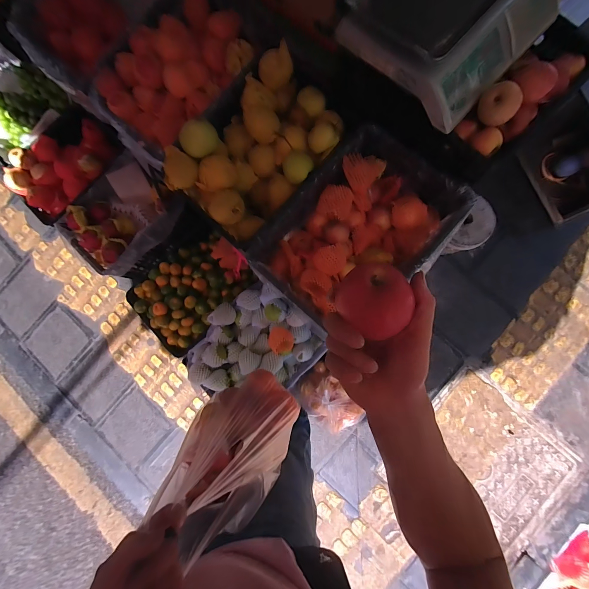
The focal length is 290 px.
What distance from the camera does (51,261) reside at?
148.9 centimetres

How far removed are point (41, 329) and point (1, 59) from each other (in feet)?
4.588

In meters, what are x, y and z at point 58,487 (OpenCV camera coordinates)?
(-1.284, 1.051, 1.561)

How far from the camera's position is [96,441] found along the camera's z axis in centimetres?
139.7

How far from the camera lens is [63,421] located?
144.7cm

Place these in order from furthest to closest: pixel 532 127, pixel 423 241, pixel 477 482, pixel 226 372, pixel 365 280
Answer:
pixel 532 127 → pixel 477 482 → pixel 226 372 → pixel 423 241 → pixel 365 280

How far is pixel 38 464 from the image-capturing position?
156.5 centimetres

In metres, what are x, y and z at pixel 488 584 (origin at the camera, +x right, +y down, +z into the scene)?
(0.198, 0.296, 0.293)

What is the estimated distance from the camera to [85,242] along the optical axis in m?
1.180

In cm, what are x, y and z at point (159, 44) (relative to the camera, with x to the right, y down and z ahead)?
(-35.4, -65.7, 75.5)

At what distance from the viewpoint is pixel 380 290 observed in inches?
9.97

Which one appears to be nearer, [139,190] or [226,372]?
[226,372]

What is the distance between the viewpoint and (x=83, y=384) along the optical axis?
1438 millimetres

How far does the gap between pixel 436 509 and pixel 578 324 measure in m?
1.506

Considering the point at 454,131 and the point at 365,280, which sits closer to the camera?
the point at 365,280

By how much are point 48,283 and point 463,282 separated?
6.735 ft

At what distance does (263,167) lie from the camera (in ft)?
2.663

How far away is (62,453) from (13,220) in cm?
128.3

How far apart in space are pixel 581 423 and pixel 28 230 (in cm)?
279.7

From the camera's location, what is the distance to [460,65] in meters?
0.560

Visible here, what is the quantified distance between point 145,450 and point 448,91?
175.2 centimetres

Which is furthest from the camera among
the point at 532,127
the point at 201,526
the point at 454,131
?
the point at 532,127
